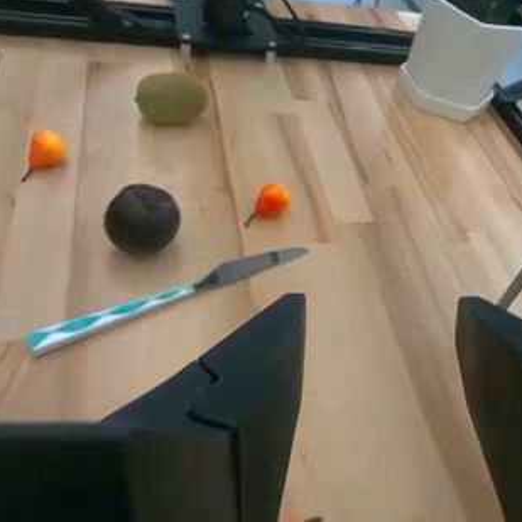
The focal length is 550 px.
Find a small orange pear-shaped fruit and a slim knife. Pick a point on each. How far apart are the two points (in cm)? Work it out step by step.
Small orange pear-shaped fruit: pixel (46, 142), depth: about 48.1 cm
Slim knife: pixel (53, 337), depth: about 37.4 cm
Offset in the image plane: about 16.1 cm
Depth offset = 48.1 - 37.4 = 10.7 cm
Distance = sqrt(offset in the image plane^2 + depth offset^2) = sqrt(16.1^2 + 10.7^2) = 19.3 cm
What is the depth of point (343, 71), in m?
0.747
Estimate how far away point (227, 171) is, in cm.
54.9
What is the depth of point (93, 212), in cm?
47.1
